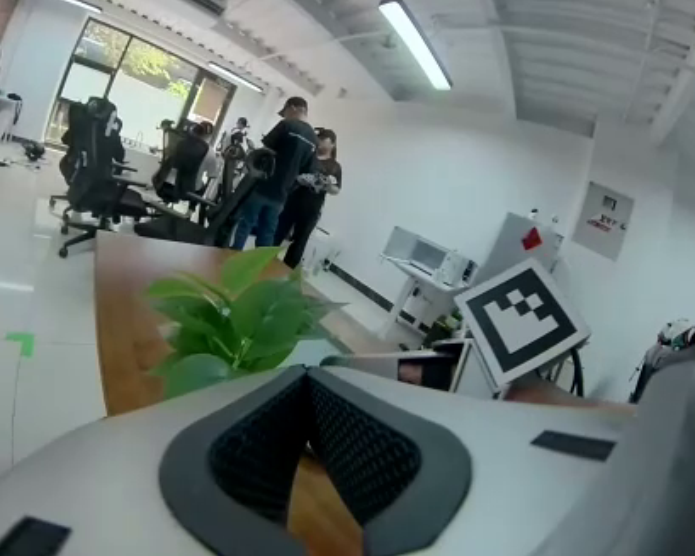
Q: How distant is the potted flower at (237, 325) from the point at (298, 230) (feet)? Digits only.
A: 8.1
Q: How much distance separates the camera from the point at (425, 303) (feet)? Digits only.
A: 9.9
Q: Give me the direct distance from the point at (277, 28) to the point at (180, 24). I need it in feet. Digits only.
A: 6.5
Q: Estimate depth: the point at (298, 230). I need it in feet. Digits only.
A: 8.5
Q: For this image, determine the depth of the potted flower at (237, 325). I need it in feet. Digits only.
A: 0.7
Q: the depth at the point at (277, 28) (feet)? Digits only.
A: 8.2
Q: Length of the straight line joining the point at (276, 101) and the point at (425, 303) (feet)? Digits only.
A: 16.4
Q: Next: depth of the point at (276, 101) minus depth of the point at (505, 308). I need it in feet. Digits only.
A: 14.5
